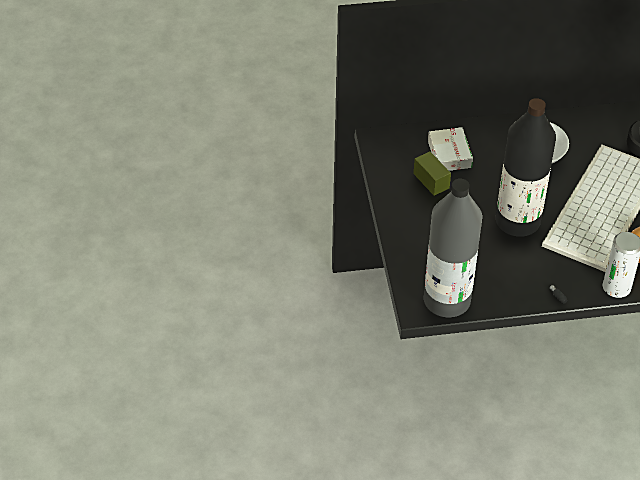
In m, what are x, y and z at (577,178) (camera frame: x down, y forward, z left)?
(-0.123, 2.981, -0.513)

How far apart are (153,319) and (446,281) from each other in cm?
110.5

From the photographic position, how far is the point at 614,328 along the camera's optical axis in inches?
140.66

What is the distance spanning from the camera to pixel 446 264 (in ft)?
8.657

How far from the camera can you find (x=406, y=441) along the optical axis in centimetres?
336.0

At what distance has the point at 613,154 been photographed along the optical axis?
3.002 metres

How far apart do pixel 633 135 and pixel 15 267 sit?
155.8cm

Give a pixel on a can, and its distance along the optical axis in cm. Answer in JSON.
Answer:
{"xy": [622, 264], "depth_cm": 270.7}

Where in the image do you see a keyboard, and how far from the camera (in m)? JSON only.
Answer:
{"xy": [598, 209], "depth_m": 2.905}

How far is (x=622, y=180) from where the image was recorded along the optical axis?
9.697ft

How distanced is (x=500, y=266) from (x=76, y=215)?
136.2 cm

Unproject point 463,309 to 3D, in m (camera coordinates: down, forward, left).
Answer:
(0.128, 2.748, -0.264)

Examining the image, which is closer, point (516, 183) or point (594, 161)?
point (516, 183)

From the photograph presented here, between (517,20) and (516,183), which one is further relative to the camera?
(517,20)

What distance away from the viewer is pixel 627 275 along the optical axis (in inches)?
107.48

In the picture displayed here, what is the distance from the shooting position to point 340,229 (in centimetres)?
355.6

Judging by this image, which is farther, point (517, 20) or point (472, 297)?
point (517, 20)

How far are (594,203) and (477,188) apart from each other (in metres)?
0.230

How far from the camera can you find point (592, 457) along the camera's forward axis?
3.337 metres
